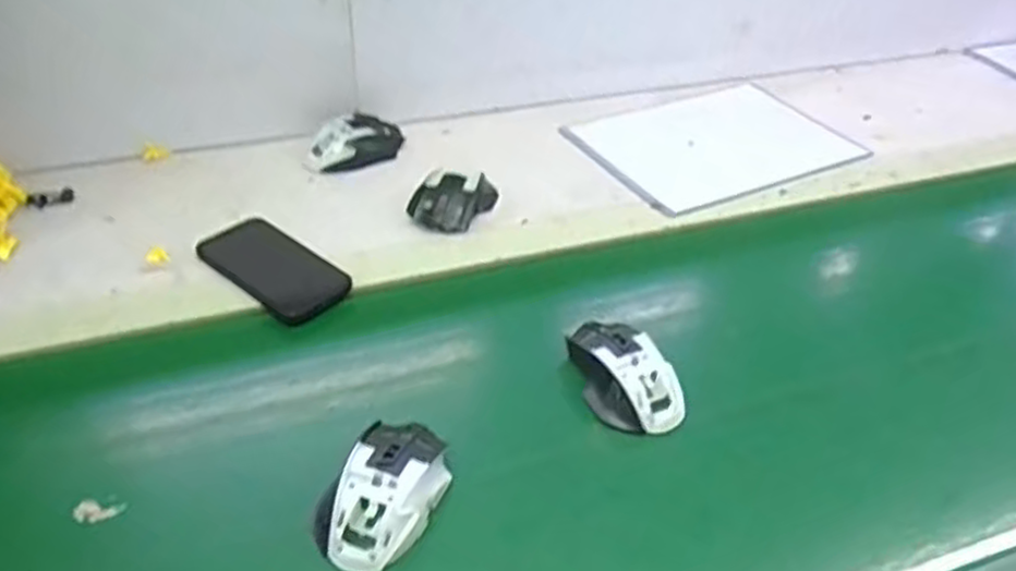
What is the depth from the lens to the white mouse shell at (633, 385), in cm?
66.1
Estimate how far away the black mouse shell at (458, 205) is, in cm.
82.0
